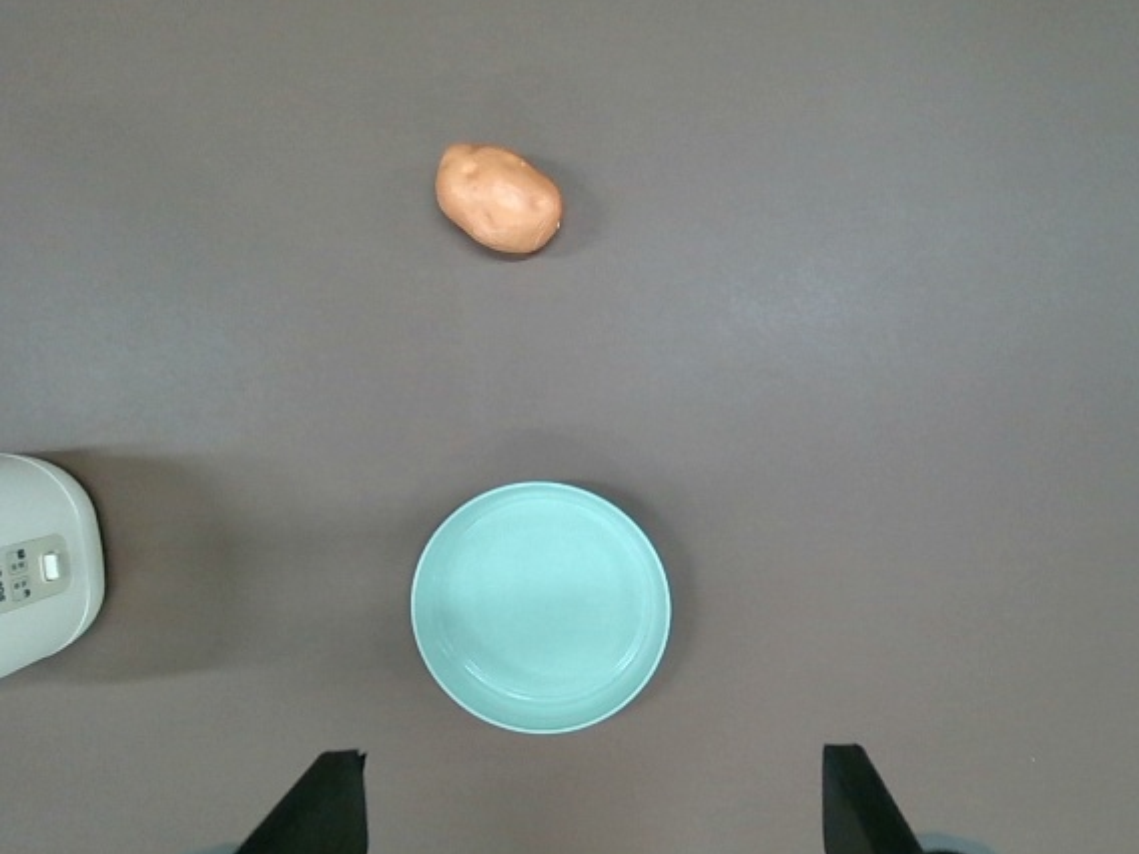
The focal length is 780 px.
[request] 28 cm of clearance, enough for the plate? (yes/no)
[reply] Yes.
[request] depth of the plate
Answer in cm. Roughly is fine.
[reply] 61 cm.
